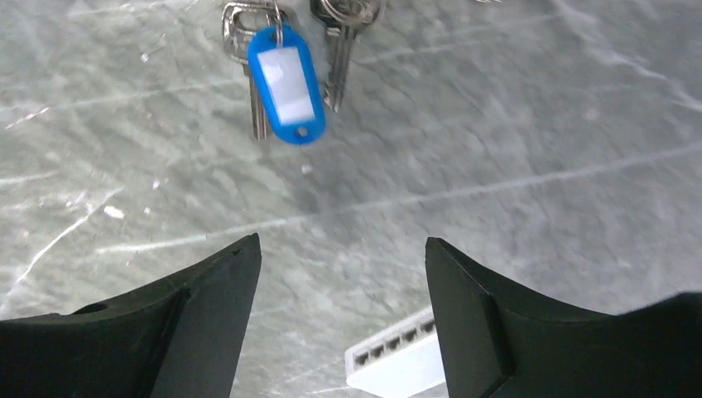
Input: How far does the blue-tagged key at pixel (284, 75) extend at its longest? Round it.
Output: 0.05m
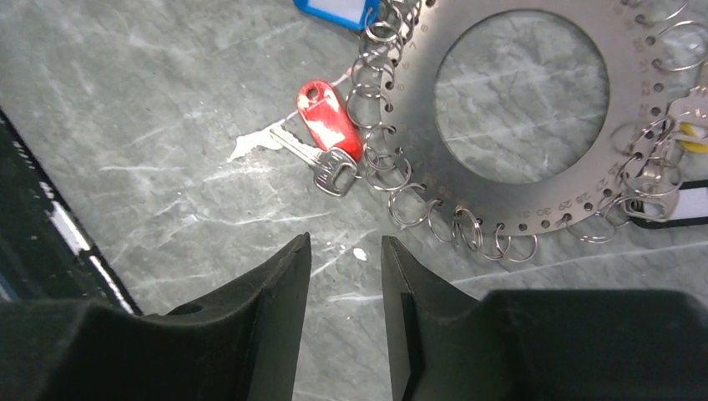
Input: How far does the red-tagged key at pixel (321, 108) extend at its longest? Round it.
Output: 0.04m
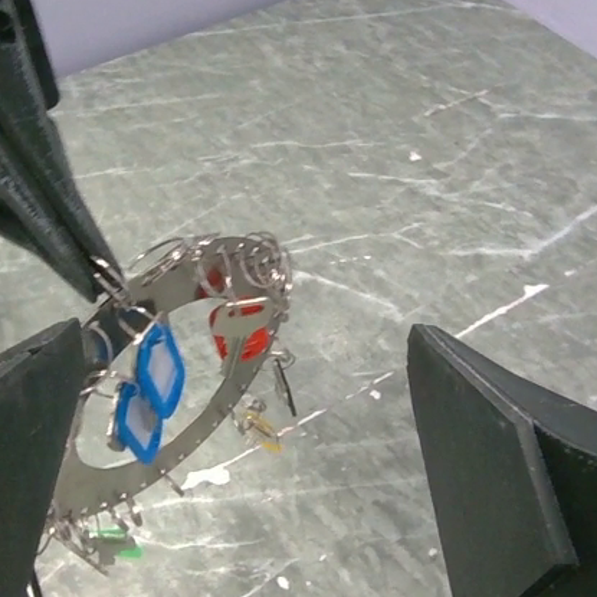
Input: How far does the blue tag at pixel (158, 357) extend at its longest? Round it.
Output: 0.03m
